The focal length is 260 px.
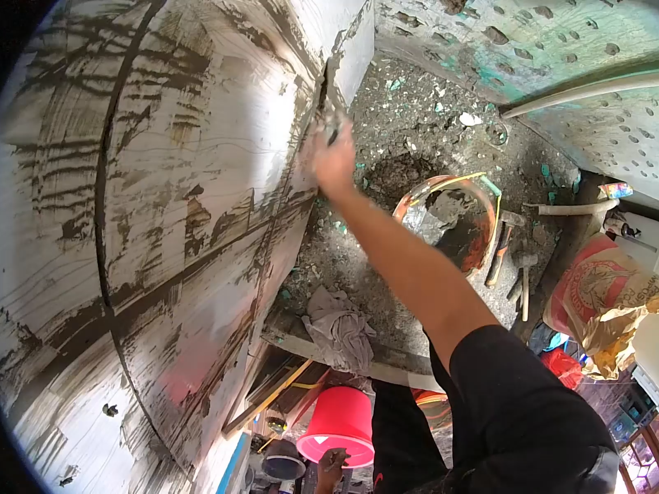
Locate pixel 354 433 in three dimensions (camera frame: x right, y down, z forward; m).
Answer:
(0.077, 0.744, 0.810)

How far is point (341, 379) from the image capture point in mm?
1060

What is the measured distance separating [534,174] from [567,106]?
35.1cm

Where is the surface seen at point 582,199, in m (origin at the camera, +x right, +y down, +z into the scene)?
(0.906, -0.182, 0.558)

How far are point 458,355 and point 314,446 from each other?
1.005m

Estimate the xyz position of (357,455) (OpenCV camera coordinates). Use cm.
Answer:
(10.4, 102.7, 93.2)

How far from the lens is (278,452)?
48.20 inches

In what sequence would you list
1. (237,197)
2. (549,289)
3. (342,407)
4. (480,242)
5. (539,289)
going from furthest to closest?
(342,407)
(539,289)
(549,289)
(480,242)
(237,197)

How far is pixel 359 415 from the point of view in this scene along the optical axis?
0.917 m

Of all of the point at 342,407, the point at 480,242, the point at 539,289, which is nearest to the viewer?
the point at 480,242

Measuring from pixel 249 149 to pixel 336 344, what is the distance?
677 mm

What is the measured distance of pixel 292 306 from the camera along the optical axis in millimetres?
911

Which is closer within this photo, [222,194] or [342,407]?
[222,194]

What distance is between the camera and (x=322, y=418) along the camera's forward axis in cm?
92.0

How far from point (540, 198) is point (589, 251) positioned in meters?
0.281

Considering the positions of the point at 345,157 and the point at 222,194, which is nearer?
the point at 222,194

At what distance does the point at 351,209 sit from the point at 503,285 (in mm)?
761

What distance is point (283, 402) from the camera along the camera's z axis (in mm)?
915

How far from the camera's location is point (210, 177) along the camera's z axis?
20.8 cm

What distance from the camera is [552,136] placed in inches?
20.52

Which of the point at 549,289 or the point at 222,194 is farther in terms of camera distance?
the point at 549,289

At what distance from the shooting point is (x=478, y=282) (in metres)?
0.779

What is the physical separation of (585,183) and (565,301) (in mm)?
497
